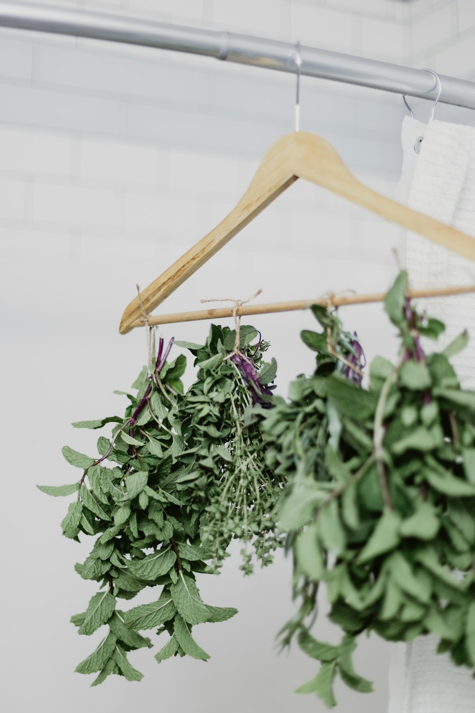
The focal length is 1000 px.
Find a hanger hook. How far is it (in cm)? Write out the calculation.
Location: (298, 81)
Opposite edges: (298, 40), (298, 130)
Apparent size = 130 − 40 = 90 px
Physical size ≈ 6.7 cm
Depth = focal length × physical size / apparent size = 1000 × 6.7 / 90 = 74.4 cm
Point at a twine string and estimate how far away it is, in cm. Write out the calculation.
Location: (148, 333)
Opposite edges: (137, 284), (149, 374)
Apparent size = √((149 − 137)² + (374 − 284)²) = 91 px
Physical size ≈ 7.7 cm
Depth = focal length × physical size / apparent size = 1000 × 7.7 / 91 = 84.6 cm
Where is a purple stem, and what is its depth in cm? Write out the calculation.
Location: (149, 388)
Opposite edges: (129, 435), (172, 336)
Apparent size = √((172 − 129)² + (435 − 336)²) = 108 px
Physical size ≈ 8.9 cm
Depth = focal length × physical size / apparent size = 1000 × 8.9 / 108 = 82.4 cm
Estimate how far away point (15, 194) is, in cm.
105.5
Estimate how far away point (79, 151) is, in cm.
108.1
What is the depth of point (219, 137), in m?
1.147
